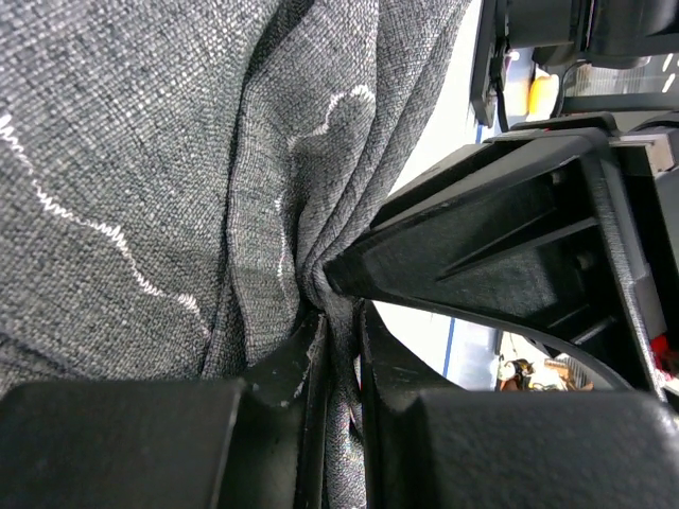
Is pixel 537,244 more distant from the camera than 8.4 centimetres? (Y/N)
Y.
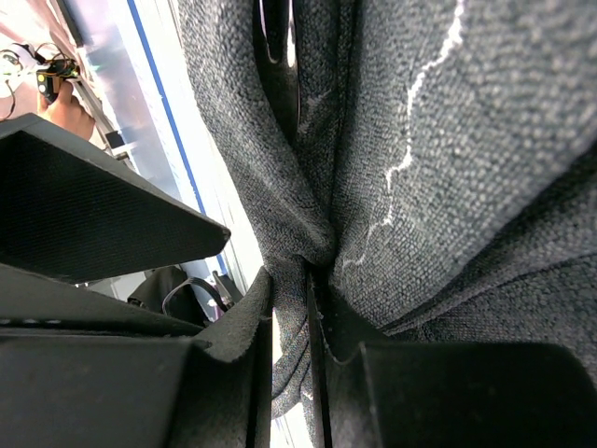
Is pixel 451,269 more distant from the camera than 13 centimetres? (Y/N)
N.
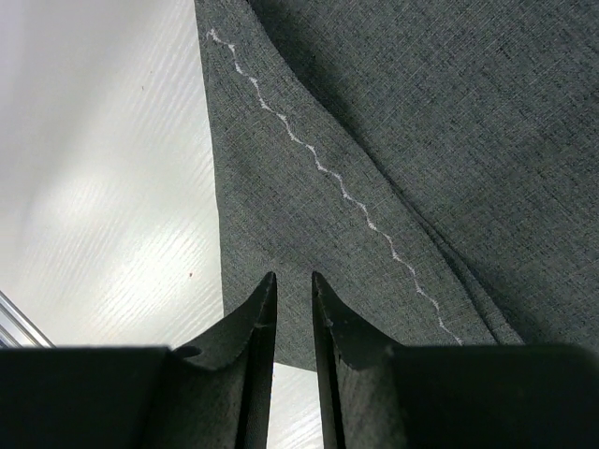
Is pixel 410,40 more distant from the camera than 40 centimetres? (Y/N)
N.
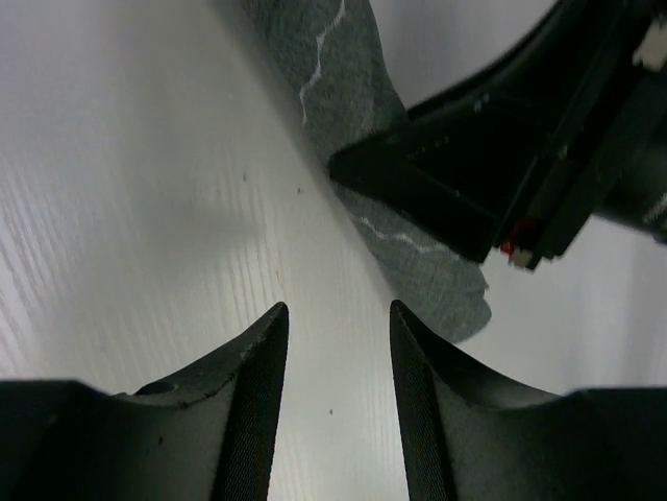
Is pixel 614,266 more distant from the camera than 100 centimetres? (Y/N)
N.
